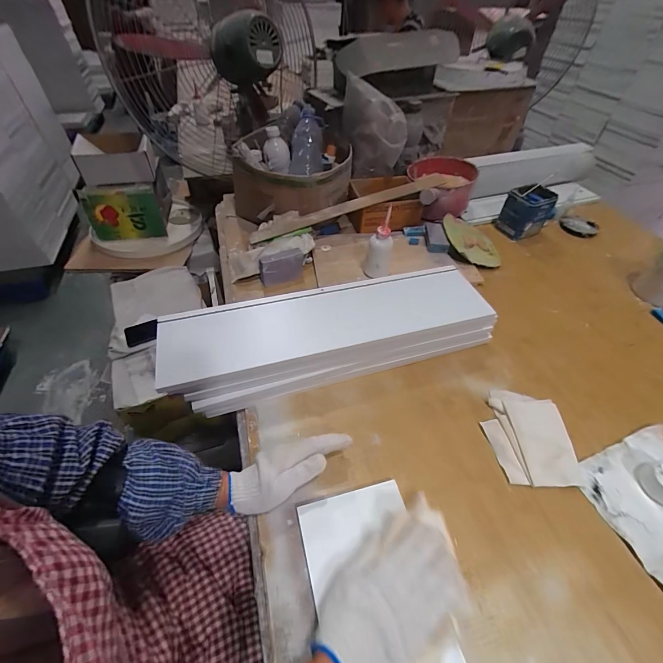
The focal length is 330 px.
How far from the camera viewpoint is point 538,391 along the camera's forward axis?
606 millimetres

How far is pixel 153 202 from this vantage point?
3.875ft

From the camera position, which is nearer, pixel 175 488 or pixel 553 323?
pixel 175 488

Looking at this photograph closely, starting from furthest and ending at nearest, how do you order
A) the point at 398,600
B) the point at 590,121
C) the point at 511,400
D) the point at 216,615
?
the point at 590,121
the point at 511,400
the point at 216,615
the point at 398,600

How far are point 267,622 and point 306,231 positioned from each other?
0.740m

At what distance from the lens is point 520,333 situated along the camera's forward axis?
0.703 metres

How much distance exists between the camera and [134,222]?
122.1cm

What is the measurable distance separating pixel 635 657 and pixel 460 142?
4.145 feet

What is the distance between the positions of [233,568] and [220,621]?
5.9cm

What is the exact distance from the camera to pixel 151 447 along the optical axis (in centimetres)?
39.1

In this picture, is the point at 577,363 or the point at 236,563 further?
the point at 577,363

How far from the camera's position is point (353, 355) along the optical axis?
0.544 m

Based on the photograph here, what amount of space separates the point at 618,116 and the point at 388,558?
77.93 inches

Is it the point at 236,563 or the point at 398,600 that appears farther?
the point at 236,563

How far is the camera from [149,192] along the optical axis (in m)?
1.171

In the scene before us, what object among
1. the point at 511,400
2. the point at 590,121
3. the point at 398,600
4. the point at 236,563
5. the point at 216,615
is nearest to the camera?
the point at 398,600

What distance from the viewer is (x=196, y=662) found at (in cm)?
38.9

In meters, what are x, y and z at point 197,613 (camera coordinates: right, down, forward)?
(-0.167, 0.352, 0.411)

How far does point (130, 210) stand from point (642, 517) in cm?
153.4

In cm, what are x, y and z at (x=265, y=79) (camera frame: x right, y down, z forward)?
(-19.3, -73.8, 96.5)

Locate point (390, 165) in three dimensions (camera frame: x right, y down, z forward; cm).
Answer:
(16.2, -45.9, 91.1)

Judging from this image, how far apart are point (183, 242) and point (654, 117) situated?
1.908 m

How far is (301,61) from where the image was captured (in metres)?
1.980
